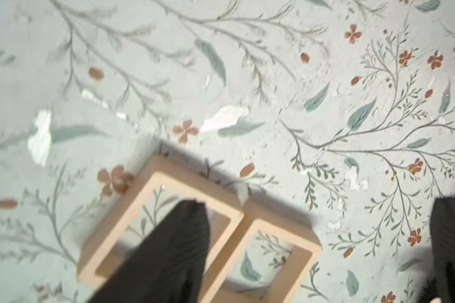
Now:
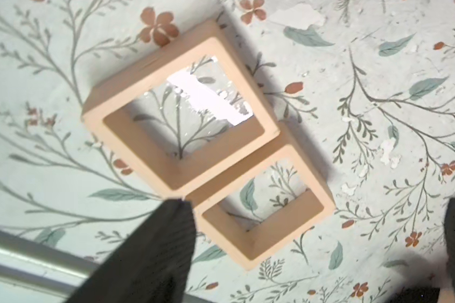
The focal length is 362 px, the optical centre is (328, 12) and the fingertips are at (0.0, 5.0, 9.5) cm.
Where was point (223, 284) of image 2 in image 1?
out of view
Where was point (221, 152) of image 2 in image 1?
[204, 249]
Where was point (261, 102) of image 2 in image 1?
[218, 198]
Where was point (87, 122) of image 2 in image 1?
[84, 277]
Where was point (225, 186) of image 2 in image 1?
[218, 274]
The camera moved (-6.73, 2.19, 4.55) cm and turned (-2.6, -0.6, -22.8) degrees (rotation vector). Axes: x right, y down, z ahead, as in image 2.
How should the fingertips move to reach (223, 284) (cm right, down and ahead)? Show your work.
Match in image 1: out of view, so can't triangulate
Estimated depth ~ 25.5 cm
Right of the camera ~ -7.4 cm
Down from the camera ~ 18.0 cm
From the fingertips = (right, down, depth) - fingertips = (-7.4, 18.0, 25.5) - (0.0, 5.0, 9.5) = (-7.4, 13.0, 16.0) cm
Would closing now pinch that exact spot? no
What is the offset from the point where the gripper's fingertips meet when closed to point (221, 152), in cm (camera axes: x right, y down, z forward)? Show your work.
Match in image 1: (204, 249)
Lens distortion: small, but non-square pixels can throw off triangulation
Estimated depth ~ 19.8 cm
Right of the camera ~ -5.8 cm
Down from the camera ~ 7.2 cm
From the fingertips = (right, down, depth) - fingertips = (-5.8, 7.2, 19.8) - (0.0, 5.0, 9.5) = (-5.8, 2.2, 10.3) cm
Would closing now pinch that exact spot? no
